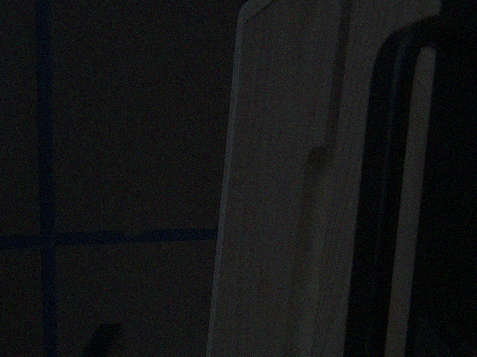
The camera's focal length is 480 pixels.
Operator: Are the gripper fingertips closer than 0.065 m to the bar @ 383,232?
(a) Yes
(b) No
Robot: (a) Yes
